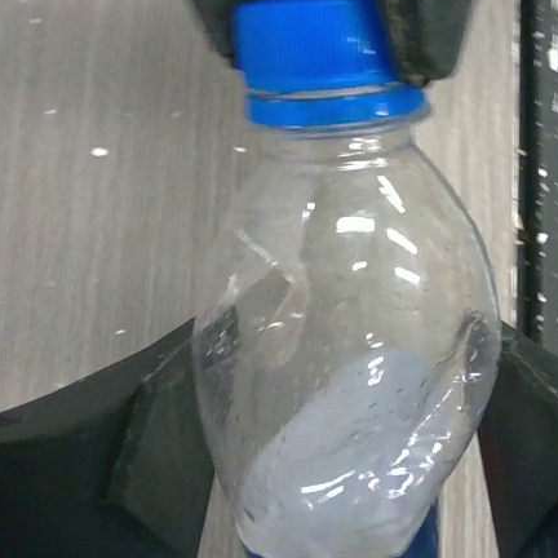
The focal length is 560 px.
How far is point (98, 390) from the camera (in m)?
0.087
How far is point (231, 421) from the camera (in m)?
0.089
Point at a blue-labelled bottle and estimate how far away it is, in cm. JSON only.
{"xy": [348, 322], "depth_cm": 8.5}
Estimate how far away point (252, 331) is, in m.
0.088
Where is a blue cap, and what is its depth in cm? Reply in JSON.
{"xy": [310, 38], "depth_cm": 7.7}
